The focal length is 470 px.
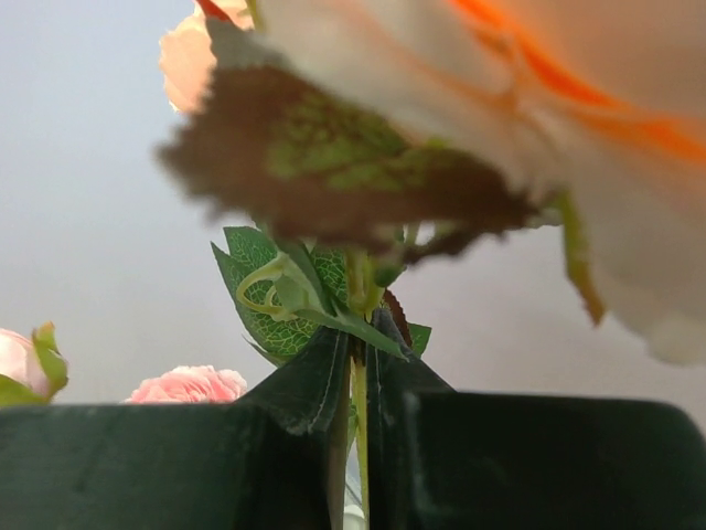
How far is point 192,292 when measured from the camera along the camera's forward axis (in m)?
0.556

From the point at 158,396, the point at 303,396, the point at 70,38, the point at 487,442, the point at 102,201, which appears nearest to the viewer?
the point at 487,442

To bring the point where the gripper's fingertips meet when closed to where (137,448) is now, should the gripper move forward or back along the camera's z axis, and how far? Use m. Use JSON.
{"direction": "back", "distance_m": 0.117}

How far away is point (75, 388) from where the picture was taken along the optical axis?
51.8cm

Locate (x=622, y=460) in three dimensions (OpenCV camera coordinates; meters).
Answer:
(0.018, 0.013, 0.031)

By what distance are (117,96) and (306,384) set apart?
1.546 ft

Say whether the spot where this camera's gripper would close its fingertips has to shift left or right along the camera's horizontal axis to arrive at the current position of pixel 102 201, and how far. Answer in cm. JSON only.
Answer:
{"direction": "left", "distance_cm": 25.0}

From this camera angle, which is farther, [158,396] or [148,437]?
[158,396]

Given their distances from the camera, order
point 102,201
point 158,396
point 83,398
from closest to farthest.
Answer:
point 158,396
point 102,201
point 83,398

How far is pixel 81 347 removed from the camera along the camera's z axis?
0.509 metres

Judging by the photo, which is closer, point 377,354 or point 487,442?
point 487,442

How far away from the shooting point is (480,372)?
1.184ft

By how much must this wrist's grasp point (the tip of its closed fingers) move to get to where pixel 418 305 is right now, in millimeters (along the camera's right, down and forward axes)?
(57, 15, 227)

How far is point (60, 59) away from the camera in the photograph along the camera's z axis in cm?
42.9

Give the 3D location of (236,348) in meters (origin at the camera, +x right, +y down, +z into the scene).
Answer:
(-0.149, 0.107, 0.607)

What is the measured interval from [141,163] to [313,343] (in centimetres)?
44.7

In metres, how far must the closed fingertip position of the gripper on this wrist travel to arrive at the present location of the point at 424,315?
0.236

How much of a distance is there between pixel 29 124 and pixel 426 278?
15.19 inches

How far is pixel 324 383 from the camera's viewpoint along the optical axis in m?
0.088

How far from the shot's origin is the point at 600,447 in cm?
3.2

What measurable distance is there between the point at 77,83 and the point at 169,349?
298 mm

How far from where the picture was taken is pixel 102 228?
487mm

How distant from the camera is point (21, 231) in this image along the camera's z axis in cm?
45.2

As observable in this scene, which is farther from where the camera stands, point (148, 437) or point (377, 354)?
point (377, 354)

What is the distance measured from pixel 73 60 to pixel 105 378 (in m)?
0.331

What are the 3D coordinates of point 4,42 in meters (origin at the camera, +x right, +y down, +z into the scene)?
(-0.301, -0.193, 0.407)

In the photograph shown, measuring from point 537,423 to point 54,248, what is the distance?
536mm
